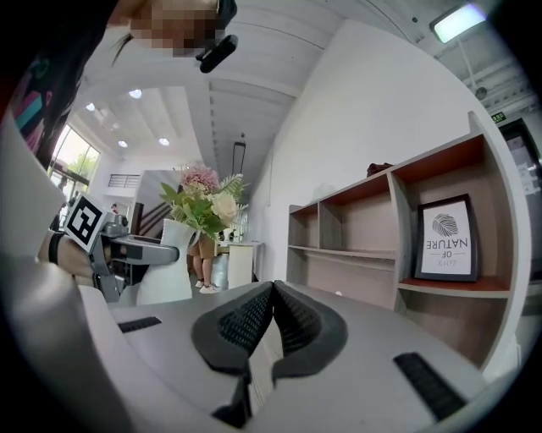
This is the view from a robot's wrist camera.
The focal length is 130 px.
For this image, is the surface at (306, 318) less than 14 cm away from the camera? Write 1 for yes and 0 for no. 1
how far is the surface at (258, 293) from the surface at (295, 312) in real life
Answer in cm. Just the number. 2.9
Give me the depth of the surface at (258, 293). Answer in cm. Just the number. 8.3
